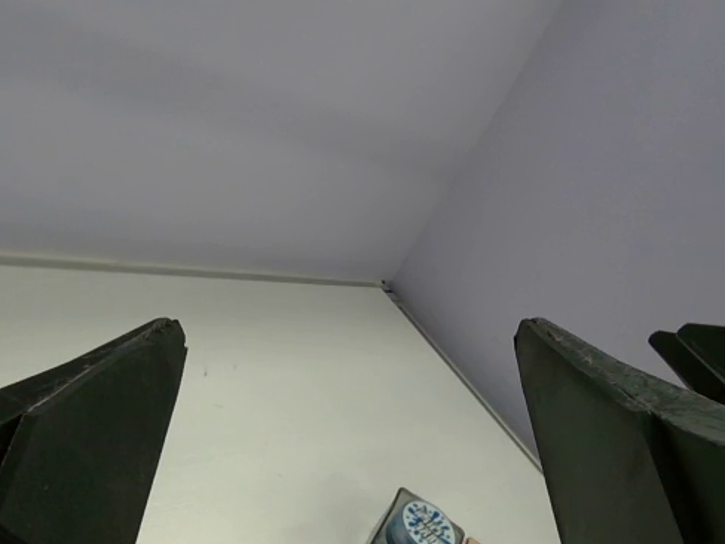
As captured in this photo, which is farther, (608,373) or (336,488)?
(336,488)

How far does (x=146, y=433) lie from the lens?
127 mm

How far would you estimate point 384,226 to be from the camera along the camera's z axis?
43.99 inches

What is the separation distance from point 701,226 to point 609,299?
0.16m

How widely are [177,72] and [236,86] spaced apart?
8.2cm

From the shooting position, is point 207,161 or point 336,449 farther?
point 207,161

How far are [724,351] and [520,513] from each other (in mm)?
485

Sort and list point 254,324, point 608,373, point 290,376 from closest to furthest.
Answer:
point 608,373, point 290,376, point 254,324

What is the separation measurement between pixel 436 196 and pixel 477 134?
143mm

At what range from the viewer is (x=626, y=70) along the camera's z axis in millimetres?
817

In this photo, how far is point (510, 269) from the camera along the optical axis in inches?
37.38

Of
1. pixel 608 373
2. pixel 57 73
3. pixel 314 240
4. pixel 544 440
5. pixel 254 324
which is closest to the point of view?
pixel 608 373

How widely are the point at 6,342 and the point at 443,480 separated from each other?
52.6 cm

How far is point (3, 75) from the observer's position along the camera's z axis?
58.6cm

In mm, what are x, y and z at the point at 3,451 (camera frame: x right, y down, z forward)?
(-49, 24, 79)

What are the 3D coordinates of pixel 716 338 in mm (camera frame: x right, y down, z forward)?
(231, 43, 373)

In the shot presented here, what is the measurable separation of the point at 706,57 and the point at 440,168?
1.545 feet

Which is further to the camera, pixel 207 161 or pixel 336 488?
pixel 207 161

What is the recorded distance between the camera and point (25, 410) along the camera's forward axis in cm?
8.7

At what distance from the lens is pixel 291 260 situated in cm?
103.2

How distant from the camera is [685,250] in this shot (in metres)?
0.76

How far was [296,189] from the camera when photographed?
0.93 metres

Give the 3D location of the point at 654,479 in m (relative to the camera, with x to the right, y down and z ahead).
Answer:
(0.039, 0.028, 0.077)
